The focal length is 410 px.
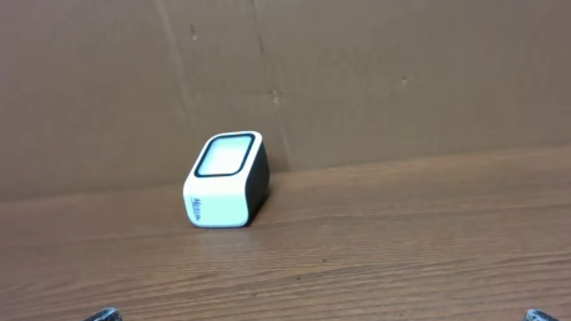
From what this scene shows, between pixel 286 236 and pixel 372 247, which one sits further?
pixel 286 236

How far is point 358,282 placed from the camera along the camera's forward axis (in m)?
0.38

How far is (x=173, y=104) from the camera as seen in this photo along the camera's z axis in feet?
2.21

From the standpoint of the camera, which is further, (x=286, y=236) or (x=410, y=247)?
(x=286, y=236)

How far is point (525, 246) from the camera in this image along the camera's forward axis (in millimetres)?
369

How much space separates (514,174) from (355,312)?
303 millimetres

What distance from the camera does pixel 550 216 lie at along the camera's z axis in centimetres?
40.3

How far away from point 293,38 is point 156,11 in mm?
209

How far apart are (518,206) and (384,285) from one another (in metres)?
0.19

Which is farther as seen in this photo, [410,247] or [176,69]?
[176,69]

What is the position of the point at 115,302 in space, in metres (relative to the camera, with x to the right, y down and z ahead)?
(-0.179, 0.151, 0.435)

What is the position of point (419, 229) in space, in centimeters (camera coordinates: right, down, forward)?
(15.0, 7.6, 43.7)

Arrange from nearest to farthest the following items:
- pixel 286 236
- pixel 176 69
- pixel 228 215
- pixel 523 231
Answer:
pixel 523 231 < pixel 286 236 < pixel 228 215 < pixel 176 69

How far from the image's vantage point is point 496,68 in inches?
21.14

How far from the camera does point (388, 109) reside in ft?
1.95

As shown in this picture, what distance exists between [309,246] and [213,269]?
0.11 m

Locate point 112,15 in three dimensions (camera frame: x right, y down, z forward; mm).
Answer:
(-258, -217, 641)

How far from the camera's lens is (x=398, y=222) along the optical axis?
0.46 m

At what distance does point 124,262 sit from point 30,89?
403 millimetres

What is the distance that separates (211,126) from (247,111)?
2.72 inches

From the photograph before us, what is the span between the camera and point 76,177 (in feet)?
2.55

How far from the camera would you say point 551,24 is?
1.647 feet

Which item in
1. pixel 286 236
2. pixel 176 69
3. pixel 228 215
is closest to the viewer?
pixel 286 236
